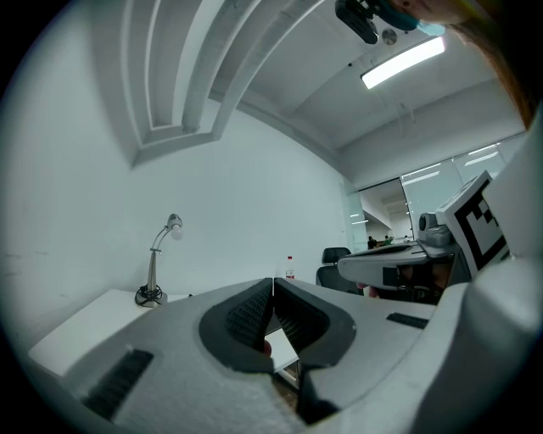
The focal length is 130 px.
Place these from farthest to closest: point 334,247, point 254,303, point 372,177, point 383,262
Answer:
point 372,177
point 334,247
point 383,262
point 254,303

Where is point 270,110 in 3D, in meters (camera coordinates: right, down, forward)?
(-0.028, -1.623, 1.632)

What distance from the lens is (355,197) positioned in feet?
7.485

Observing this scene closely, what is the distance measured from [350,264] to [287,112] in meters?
2.529

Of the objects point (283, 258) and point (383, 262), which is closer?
point (383, 262)

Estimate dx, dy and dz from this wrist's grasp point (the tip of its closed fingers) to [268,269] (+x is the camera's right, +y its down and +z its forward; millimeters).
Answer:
(-35, 355, 819)

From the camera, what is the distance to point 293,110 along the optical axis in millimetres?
1812

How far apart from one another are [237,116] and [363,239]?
270.3 cm

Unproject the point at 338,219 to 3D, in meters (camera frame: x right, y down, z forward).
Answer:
(0.972, 0.040, 1.740)

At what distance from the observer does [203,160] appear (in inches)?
32.08

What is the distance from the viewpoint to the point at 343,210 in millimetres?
1884

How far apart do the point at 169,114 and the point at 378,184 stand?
3.346 meters

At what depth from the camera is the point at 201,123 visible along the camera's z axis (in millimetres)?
850

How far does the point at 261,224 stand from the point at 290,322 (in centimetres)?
90.9

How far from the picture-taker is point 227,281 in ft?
2.439

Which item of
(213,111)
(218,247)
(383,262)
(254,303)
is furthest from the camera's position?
(213,111)

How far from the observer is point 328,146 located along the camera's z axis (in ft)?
8.226

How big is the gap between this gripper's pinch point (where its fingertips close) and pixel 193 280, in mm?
771

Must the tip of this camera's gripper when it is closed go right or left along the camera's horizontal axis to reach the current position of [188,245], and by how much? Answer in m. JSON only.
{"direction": "left", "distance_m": 0.496}

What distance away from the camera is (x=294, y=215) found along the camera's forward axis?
1.213m

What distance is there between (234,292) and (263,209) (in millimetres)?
951

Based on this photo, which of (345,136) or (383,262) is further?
(345,136)

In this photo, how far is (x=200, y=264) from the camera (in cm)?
67.8

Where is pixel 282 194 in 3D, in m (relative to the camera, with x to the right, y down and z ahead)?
(0.102, -0.205, 1.183)

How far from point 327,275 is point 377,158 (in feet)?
8.943

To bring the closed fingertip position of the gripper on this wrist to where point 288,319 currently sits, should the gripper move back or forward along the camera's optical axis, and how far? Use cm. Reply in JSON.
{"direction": "back", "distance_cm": 2.9}

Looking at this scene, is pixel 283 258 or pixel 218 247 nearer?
pixel 218 247
